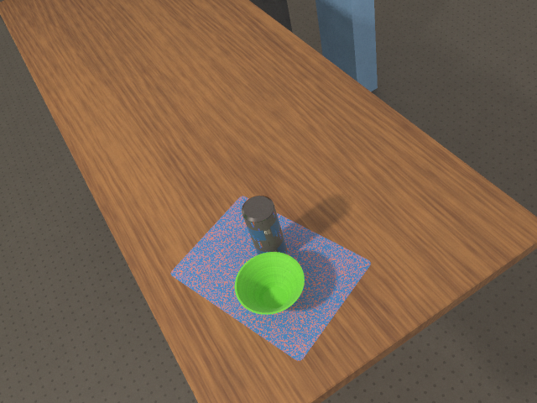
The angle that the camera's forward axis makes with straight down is 40 degrees.
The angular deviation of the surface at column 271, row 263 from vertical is 32 degrees.
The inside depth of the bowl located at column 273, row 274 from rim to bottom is 5 cm.
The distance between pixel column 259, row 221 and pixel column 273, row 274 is 11 cm.
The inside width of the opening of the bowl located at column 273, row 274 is 11 cm.
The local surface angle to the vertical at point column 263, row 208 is 90 degrees.
